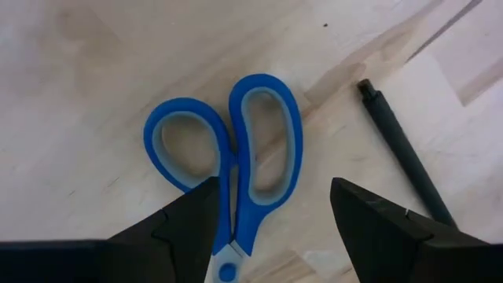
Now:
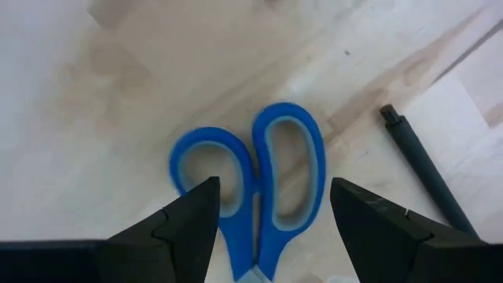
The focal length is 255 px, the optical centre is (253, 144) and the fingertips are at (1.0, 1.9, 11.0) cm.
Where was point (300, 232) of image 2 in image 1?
[277, 206]
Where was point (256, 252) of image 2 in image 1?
[234, 227]
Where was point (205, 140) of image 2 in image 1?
[180, 111]
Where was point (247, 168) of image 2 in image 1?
[223, 141]
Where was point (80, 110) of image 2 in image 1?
[48, 77]
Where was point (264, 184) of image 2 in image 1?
[241, 158]
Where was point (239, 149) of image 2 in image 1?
[215, 121]
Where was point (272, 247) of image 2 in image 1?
[249, 221]
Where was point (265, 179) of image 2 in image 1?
[242, 153]
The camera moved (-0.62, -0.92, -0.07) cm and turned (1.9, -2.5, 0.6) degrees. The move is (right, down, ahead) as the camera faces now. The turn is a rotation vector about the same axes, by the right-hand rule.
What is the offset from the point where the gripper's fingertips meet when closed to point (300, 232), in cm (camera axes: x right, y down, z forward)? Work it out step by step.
Match in image 1: (277, 206)
Lens distortion: small
Corrected for the turn = (277, 206) rotated by (-1.9, 2.5, -0.6) degrees = (289, 215)
Shift in y = 215 - 232 = -17 px
Pixels from centre = 215 - 144 = 71 px
Depth = (focal length * move down - pixels from centre * move ahead) / shift = (255 * (-0.92) - 71 * (-0.07)) / (-17) = (-234.6 - (-4.97)) / (-17) = -229.63 / (-17) = 13.5 cm
Right of the camera = (x - centre x) * depth / focal length = (300 - 253) * 13.5 / 255 = 2.5 cm
Down from the camera = (y - centre y) * depth / focal length = (232 - 144) * 13.5 / 255 = 4.7 cm
Offset = (right, down, depth) - fingertips = (2.5, 4.7, 13.5) - (1.0, 1.9, 11.0) = (1.5, 2.8, 2.5) cm
Between the fingers? no
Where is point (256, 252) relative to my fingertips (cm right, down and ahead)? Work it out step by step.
Match in image 1: (234, 227)
Lens distortion: small
Corrected for the turn = (234, 227) rotated by (-1.9, 2.5, -0.6) degrees = (246, 236)
Shift in y = 236 - 252 = -16 px
Pixels from centre = 236 - 144 = 92 px
Depth = (focal length * move down - pixels from centre * move ahead) / shift = (255 * (-0.92) - 92 * (-0.07)) / (-16) = (-234.6 - (-6.44)) / (-16) = -228.16 / (-16) = 14.3 cm
Right of the camera = (x - centre x) * depth / focal length = (256 - 253) * 14.3 / 255 = 0.2 cm
Down from the camera = (y - centre y) * depth / focal length = (252 - 144) * 14.3 / 255 = 6.1 cm
Offset = (right, down, depth) - fingertips = (0.2, 6.1, 14.3) - (1.0, 1.9, 11.0) = (-0.8, 4.2, 3.3) cm
Between the fingers? no
